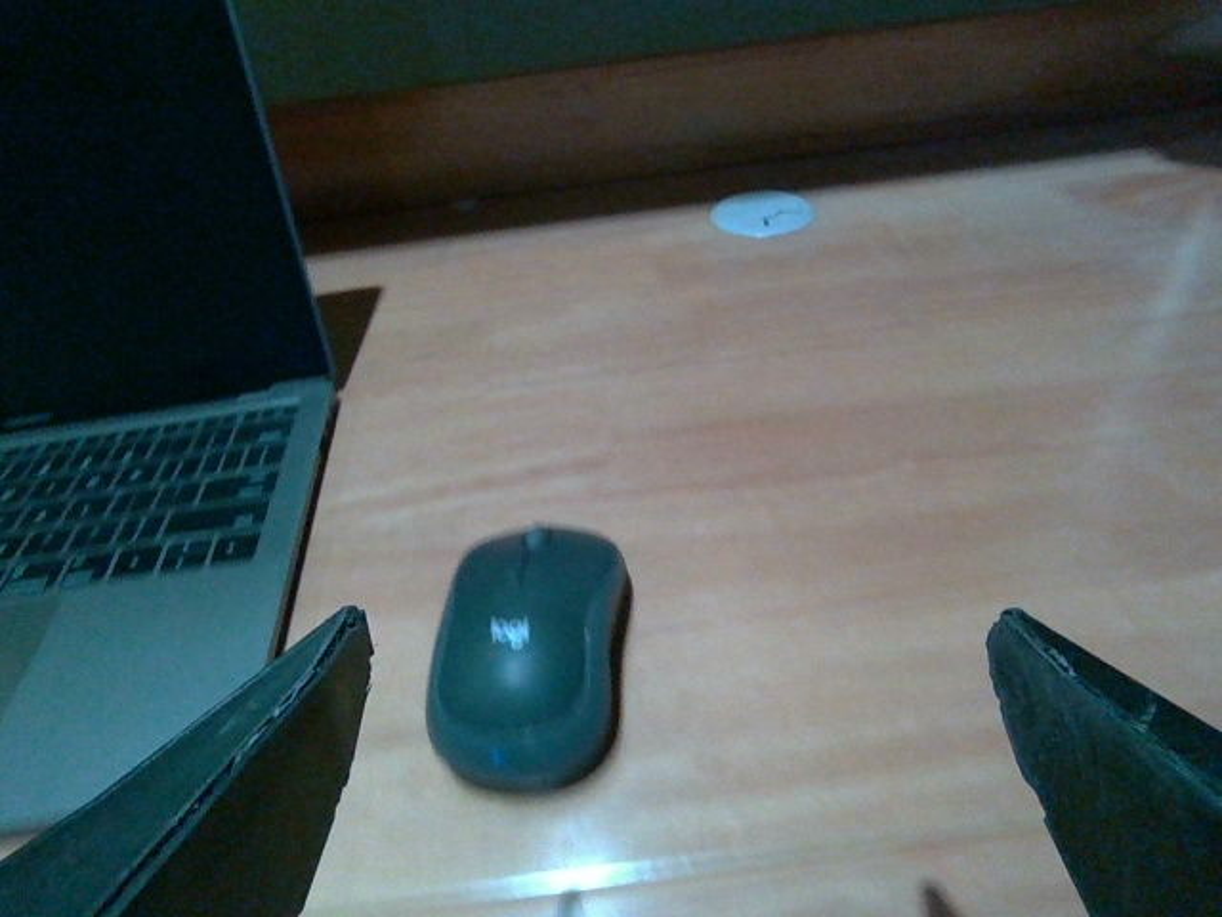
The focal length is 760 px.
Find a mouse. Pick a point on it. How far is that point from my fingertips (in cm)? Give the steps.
Where the fingertips would meet: at (671, 638), depth ≈ 10.0 cm
Mouse: at (526, 660), depth ≈ 22.0 cm
Ahead = object depth − fingertip depth = 22.0 − 10.0 = 12.0 cm
Right of the fingertips ≈ -3.3 cm
Down from the fingertips ≈ 3.3 cm
Distance = √(ahead² + right² + down²) = √(12.0² + (-3.3)² + 3.3²) = 12.9 cm
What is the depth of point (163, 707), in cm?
24.7
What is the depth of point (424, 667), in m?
0.263
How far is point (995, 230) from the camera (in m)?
0.471
